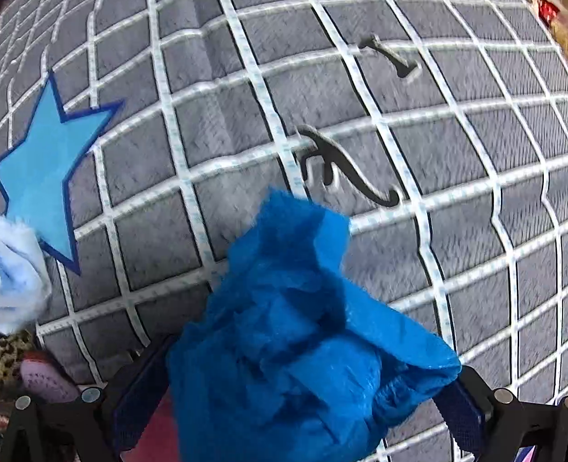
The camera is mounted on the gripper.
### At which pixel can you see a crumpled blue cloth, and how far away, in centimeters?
x=294, y=353, 6 centimeters

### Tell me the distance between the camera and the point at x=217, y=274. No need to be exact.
11 centimeters.

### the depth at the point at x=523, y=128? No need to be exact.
10 centimeters.

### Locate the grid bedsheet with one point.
x=249, y=134

